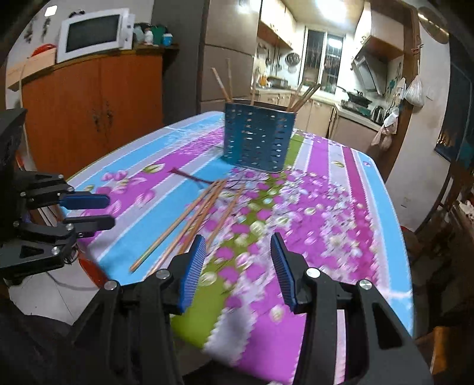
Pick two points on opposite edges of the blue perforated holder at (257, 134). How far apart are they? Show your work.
Physical size ≈ 14.1 cm
Edges: (224, 129), (289, 141)
Apparent size = sqrt((289 - 224)^2 + (141 - 129)^2) = 66 px
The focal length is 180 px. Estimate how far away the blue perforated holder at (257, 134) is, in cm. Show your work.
Distance = focal length * physical size / apparent size = 180 * 14.1 / 66 = 38.5 cm
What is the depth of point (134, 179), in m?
0.343
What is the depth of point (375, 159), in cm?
138.1
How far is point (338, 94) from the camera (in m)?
2.732
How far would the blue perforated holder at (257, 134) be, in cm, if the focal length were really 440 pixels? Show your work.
Distance = focal length * physical size / apparent size = 440 * 14.1 / 66 = 94.0 cm
